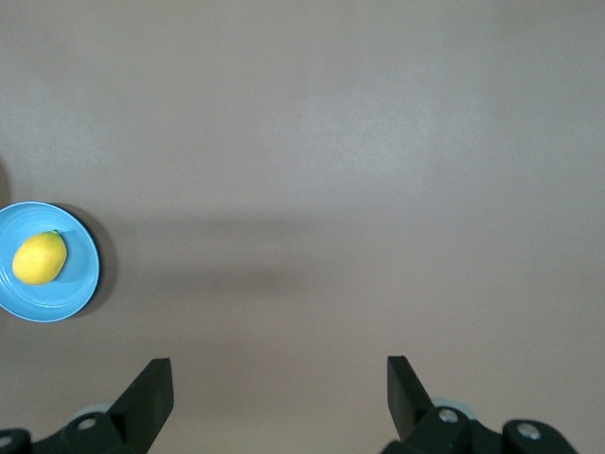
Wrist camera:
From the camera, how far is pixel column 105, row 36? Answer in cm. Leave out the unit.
55.6
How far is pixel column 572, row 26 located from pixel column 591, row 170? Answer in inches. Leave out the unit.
8.5
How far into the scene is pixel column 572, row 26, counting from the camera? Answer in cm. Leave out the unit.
53.4
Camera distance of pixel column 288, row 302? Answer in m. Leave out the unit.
0.605
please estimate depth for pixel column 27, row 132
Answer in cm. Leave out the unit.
57.8
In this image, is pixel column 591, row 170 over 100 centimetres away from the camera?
no
